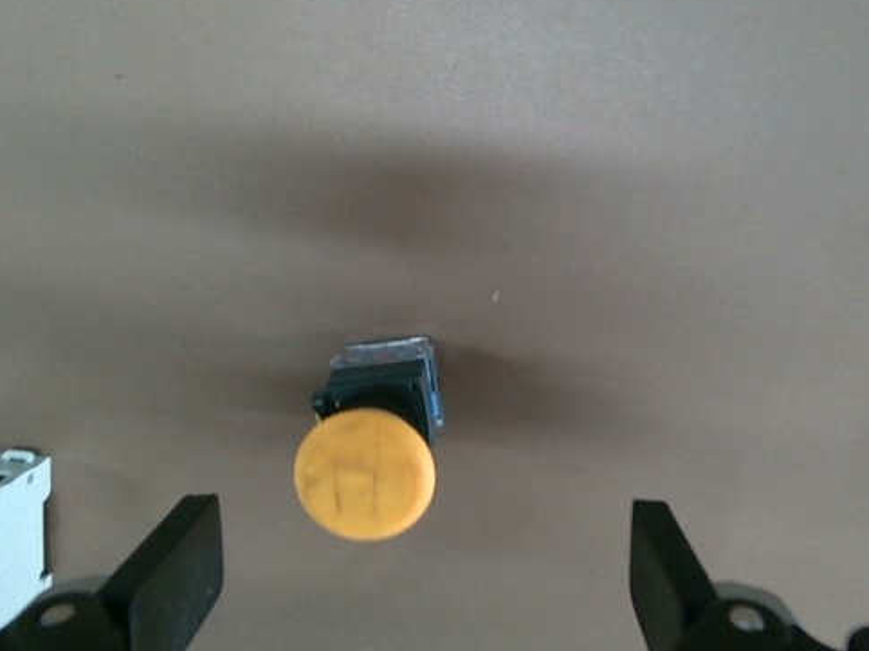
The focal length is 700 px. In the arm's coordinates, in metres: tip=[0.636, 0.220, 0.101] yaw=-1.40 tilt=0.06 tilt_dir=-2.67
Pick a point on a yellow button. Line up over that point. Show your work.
Yellow button: pixel (365, 471)
Spot straight below the gripper: (436, 460)
Error right in the picture: about -0.020 m
Error up in the picture: about -0.002 m
Picture right, in the arm's axes = (cos(yaw), sin(yaw)) = (cos(-1.40), sin(-1.40)) = (0.170, -0.985)
Picture up, in the arm's axes = (-sin(yaw), cos(yaw)) = (0.985, 0.170)
Move = error right * picture right + error up * picture up = -0.020 * (0.170, -0.985) + (-0.002) * (0.985, 0.170) = (-0.005, 0.019) m
Target = tip + move = (0.636, 0.220) + (-0.005, 0.019) = (0.631, 0.239) m
Distance to move = sqrt((-0.005)^2 + 0.019^2) = 0.01965 m
Already lined up (within 0.02 m)? 0.01965 < 0.02, so yes
